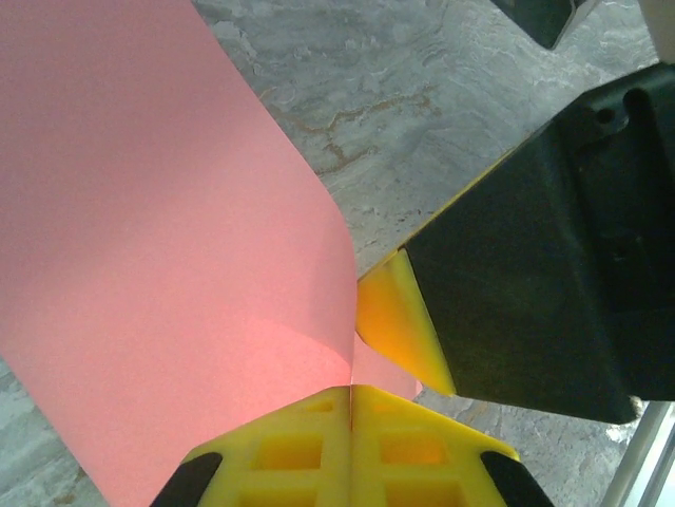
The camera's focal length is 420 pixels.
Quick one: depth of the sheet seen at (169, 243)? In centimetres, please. approximately 12.9 centimeters
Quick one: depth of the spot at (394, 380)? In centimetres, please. approximately 15.4 centimeters
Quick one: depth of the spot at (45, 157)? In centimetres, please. approximately 11.9 centimeters
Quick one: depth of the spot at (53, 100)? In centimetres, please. approximately 12.2 centimeters
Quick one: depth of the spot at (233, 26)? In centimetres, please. approximately 15.0 centimeters
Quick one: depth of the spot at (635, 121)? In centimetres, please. approximately 7.3 centimeters
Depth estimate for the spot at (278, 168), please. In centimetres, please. approximately 14.8 centimeters
